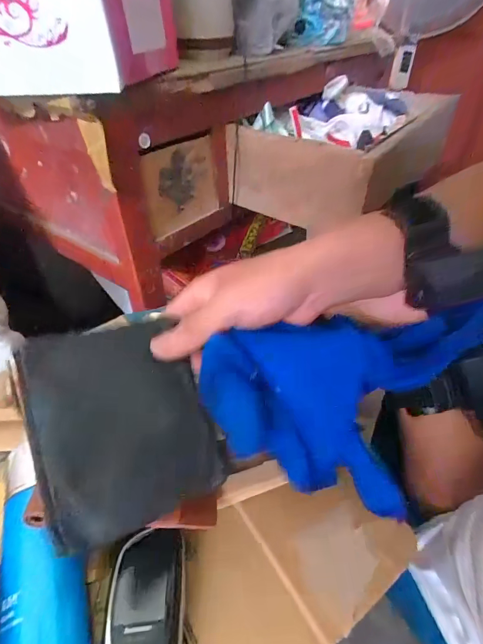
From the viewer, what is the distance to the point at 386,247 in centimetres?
25.9

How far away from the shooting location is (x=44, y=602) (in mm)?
200

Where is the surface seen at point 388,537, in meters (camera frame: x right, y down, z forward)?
(0.102, 0.149, 0.250)

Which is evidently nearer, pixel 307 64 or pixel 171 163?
pixel 171 163

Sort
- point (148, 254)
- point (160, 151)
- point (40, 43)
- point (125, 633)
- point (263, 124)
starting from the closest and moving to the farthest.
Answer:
point (125, 633) < point (40, 43) < point (160, 151) < point (148, 254) < point (263, 124)

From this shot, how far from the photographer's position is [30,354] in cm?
21.1

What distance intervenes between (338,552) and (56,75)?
44.5 centimetres

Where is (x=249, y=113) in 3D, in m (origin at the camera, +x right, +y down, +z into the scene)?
(0.012, -0.311, 0.536)

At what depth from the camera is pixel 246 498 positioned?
0.264m

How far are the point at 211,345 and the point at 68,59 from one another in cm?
28.3

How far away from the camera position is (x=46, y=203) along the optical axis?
0.578 m

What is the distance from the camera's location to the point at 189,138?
0.465 meters

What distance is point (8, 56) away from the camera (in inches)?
12.32

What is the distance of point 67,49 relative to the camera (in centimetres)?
30.5

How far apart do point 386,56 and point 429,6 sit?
21.79 inches

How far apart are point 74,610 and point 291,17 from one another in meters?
0.747

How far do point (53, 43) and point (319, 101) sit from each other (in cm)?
48.3

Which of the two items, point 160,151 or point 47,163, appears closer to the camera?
point 160,151

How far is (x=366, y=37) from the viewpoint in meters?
0.687

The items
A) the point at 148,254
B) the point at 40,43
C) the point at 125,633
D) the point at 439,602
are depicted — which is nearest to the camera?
the point at 125,633

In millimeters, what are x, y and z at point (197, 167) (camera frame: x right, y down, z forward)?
(-61, -216, 503)

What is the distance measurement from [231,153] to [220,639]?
50.6cm

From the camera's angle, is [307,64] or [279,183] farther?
[307,64]
